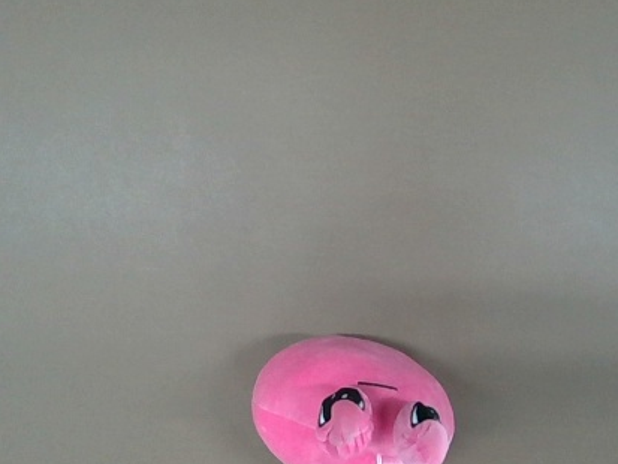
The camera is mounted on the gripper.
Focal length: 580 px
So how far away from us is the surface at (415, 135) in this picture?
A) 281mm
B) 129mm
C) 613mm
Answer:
C)
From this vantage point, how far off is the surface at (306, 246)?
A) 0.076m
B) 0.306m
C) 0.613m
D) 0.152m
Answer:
C)
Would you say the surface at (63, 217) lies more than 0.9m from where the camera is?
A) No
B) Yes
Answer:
A)
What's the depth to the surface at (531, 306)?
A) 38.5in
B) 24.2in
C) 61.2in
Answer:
B)
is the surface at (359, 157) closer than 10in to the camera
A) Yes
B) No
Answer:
B)
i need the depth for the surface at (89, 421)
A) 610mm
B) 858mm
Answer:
A)
